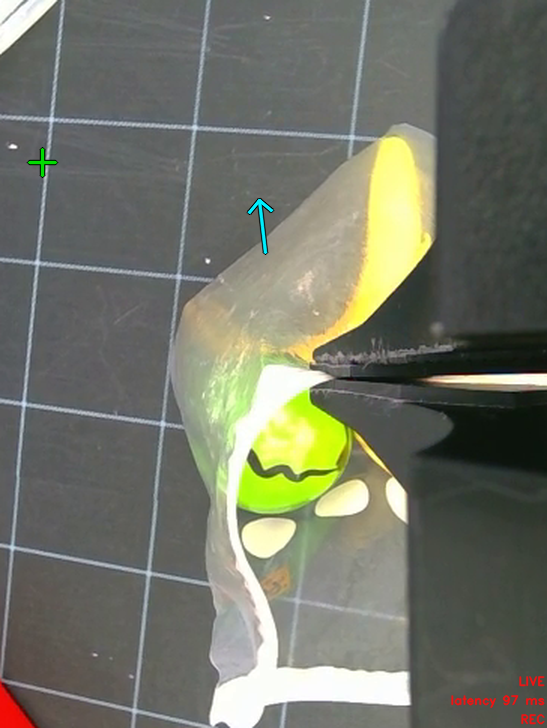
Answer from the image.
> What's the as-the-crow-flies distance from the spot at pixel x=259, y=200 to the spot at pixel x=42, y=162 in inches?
6.4 inches.
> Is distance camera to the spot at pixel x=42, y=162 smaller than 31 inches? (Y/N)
Y.
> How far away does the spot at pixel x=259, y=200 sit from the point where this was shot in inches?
15.8 inches.
